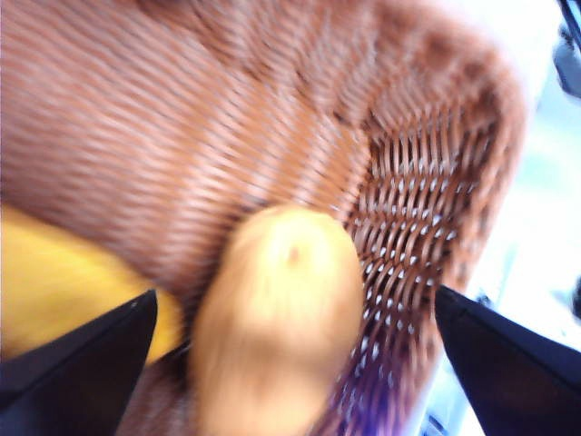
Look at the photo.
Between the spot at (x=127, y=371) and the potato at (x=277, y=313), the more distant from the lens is the potato at (x=277, y=313).
